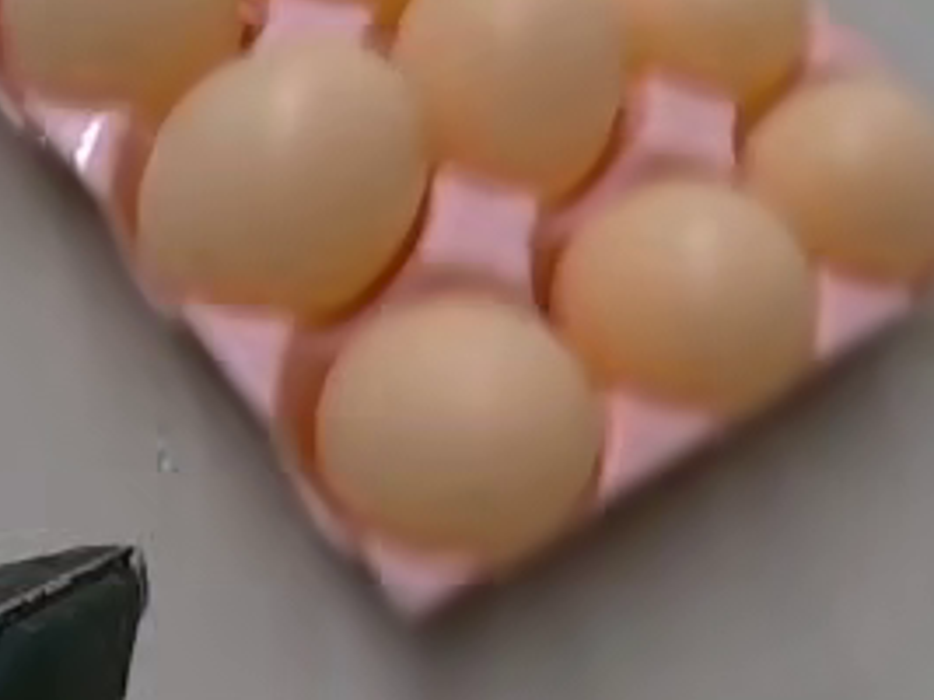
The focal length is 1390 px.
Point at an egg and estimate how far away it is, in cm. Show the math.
Location: (460, 421)
Edge pixels: (325, 379), (597, 470)
Size in the image = √((597 − 325)² + (470 − 379)²) = 287 px
Actual size ≈ 4.0 cm
Distance = focal length × actual size ÷ size in the image = 1390 × 4.0 ÷ 287 = 19.4 cm
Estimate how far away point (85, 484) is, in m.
0.215
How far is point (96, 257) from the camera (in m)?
0.241
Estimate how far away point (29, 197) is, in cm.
24.7
